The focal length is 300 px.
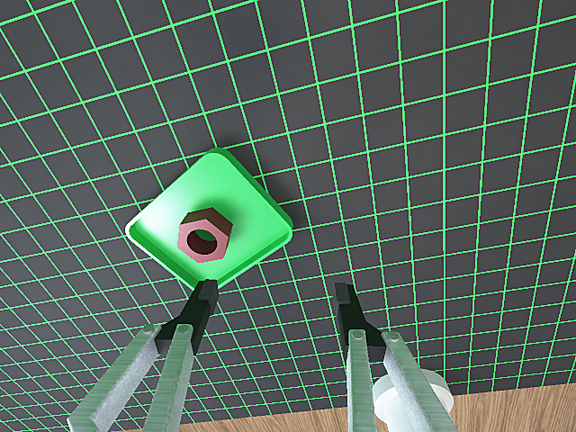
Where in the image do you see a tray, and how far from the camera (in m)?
(227, 200), 0.245 m

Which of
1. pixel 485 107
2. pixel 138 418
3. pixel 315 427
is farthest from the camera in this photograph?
pixel 315 427

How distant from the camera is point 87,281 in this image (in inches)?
11.66

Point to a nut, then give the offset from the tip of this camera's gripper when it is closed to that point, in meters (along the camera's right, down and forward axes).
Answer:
[201,245], offset (-0.067, -0.015, 0.093)

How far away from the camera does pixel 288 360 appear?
345 mm

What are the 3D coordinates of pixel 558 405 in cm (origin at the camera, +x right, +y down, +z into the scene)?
(123.3, 86.4, 137.6)

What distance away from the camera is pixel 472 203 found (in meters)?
0.243

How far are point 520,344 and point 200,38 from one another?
413 mm

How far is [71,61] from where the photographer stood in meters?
0.202

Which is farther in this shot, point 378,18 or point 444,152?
point 444,152

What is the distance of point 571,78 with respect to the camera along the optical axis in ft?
0.649

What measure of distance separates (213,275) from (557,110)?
0.971 feet

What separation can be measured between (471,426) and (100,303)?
1.854 meters

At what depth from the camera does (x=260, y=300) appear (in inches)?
11.86

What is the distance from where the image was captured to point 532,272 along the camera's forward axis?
274 mm

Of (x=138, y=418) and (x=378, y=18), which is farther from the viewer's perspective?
(x=138, y=418)

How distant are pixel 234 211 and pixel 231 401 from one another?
28.0cm

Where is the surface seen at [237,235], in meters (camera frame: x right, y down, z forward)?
(-0.044, 0.017, 0.261)

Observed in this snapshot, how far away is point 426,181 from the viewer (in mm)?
235
